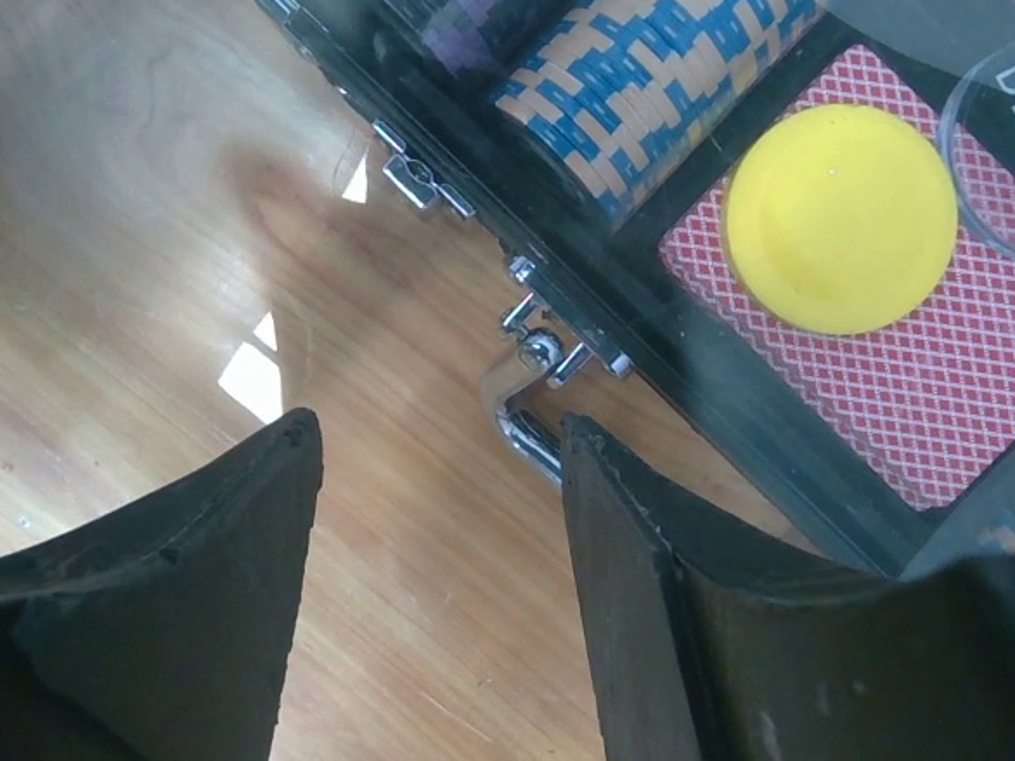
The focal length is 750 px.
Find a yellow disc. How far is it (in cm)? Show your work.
Position in the image: (839, 205)
Edge pixels: (726, 219), (956, 219)
Size in the image = 956 − 726 = 230 px
Actual size ≈ 4.9 cm
Depth = focal length × actual size ÷ size in the image = 750 × 4.9 ÷ 230 = 16.0 cm
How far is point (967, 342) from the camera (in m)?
0.164
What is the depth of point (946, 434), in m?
0.165
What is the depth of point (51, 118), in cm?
19.2
